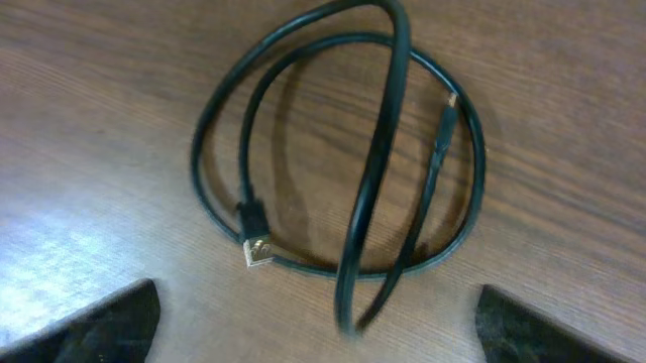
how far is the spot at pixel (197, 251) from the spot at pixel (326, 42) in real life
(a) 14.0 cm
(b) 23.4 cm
(a) 14.0 cm
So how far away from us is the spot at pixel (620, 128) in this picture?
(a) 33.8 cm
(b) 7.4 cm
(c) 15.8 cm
(c) 15.8 cm
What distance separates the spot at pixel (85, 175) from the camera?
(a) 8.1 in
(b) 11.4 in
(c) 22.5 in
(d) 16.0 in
(a) 8.1 in
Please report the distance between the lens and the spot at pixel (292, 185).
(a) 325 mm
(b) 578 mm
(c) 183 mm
(c) 183 mm
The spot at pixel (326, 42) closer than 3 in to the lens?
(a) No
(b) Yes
(a) No
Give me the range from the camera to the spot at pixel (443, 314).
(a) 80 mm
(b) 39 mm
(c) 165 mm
(c) 165 mm
